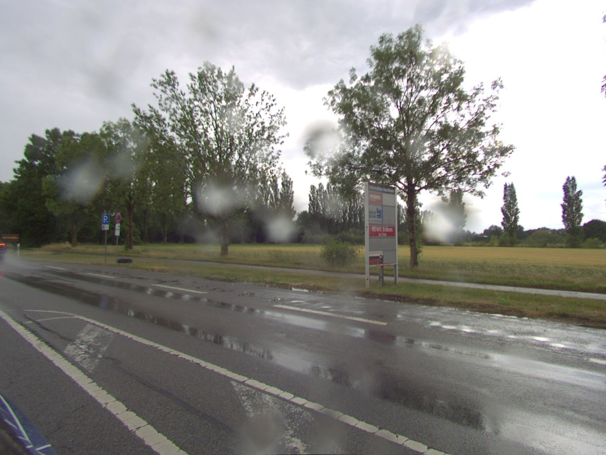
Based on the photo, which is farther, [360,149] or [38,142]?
[38,142]

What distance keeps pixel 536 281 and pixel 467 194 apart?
5004mm

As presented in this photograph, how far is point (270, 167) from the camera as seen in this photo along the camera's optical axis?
3268cm

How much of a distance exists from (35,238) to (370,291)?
57.5 metres

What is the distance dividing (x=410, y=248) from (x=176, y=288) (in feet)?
36.7

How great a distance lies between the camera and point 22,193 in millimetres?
42563

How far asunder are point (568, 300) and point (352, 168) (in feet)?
35.2

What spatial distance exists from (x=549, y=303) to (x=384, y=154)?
33.5 ft

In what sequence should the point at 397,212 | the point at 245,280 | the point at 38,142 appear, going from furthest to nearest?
the point at 38,142 > the point at 245,280 > the point at 397,212

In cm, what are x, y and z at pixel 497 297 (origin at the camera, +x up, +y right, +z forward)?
(-184, 531, 1014)

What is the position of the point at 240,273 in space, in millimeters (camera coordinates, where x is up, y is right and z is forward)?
(-2075, -2887, 17741)

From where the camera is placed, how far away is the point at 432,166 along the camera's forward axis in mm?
15898

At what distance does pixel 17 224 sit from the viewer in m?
51.9

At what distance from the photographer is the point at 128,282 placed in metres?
13.3

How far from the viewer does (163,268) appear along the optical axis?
818 inches

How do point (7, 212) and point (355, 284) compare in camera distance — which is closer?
point (355, 284)

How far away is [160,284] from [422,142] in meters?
11.6

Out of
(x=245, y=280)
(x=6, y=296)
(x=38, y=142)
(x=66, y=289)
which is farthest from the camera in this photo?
(x=38, y=142)

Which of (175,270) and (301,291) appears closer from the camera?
(301,291)

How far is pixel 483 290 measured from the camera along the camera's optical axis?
37.1ft

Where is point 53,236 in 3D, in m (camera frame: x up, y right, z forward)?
(-1.14, -34.59, 53.34)

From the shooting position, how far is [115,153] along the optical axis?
117 feet

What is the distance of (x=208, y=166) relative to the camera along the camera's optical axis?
2822 centimetres
